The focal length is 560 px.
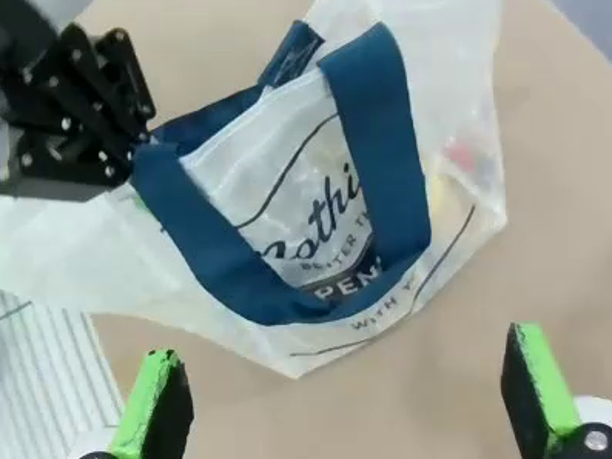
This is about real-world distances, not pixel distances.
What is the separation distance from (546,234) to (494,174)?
2.40 inches

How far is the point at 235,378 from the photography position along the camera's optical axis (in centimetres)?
46.2

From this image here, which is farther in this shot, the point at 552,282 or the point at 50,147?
the point at 552,282

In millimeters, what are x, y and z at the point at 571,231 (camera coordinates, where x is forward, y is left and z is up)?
(387, -197, -2)

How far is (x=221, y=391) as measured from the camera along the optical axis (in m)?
0.465

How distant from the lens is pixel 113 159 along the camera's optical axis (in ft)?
0.840

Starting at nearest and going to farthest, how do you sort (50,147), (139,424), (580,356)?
(139,424) < (50,147) < (580,356)

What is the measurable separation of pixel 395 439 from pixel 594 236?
0.210 m

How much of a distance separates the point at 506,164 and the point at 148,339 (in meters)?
0.360

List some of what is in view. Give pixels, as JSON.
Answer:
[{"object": "bag", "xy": [378, 210]}]

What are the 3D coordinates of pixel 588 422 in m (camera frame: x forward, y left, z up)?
(0.098, -0.056, -0.038)

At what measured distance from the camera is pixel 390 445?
396 mm

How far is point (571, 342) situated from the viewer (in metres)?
0.367

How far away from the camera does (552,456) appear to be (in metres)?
0.098

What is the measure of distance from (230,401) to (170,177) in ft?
0.902

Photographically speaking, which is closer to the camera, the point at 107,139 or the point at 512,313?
the point at 107,139

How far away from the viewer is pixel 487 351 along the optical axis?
0.388m

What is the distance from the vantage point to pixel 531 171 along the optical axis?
0.411m
